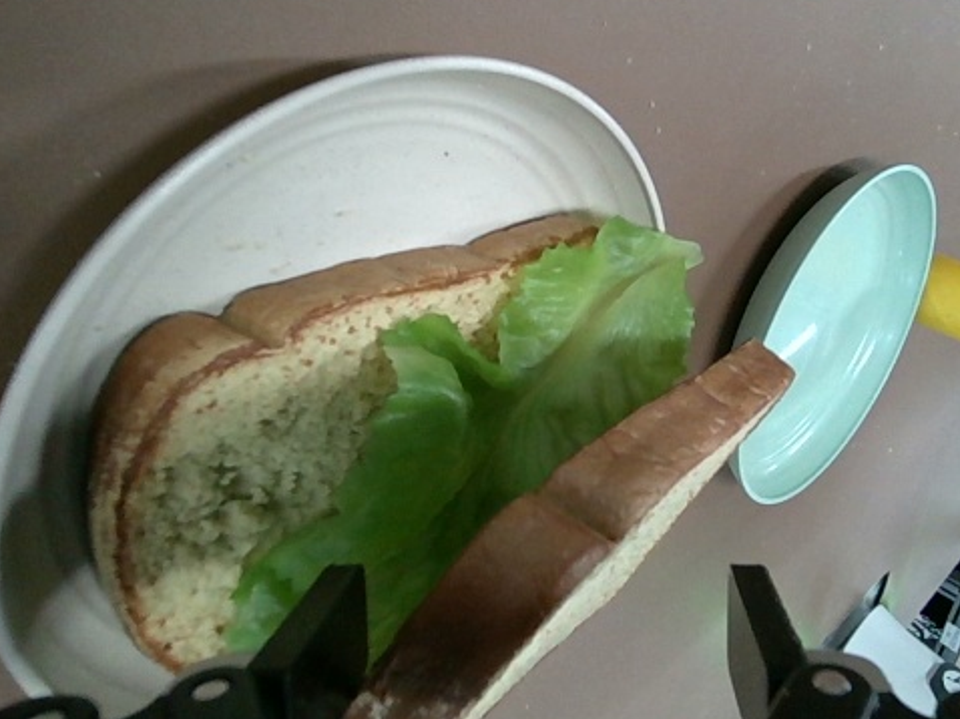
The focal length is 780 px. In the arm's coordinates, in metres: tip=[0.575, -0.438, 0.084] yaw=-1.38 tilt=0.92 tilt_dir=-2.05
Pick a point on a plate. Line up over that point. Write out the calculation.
Plate: pixel (392, 151)
Where the gripper would land: (385, 453)
Error right in the image ≈ 0.033 m
Error up in the image ≈ 0.065 m
Image right, in the arm's axes = (cos(yaw), sin(yaw)) = (cos(-1.38), sin(-1.38)) = (0.190, -0.982)
Image up, in the arm's axes = (-sin(yaw), cos(yaw)) = (0.982, 0.190)
Move = error right × image right + error up × image up = 0.033 × (0.190, -0.982) + 0.065 × (0.982, 0.190) = (0.070, -0.020) m
Goal = tip + move = (0.575, -0.438) + (0.070, -0.020) = (0.645, -0.458) m
Distance to move = √(0.070² + (-0.020)²) = 0.073 m
Lined up already (within 0.02 m)? 0.073 ≥ 0.02, so no
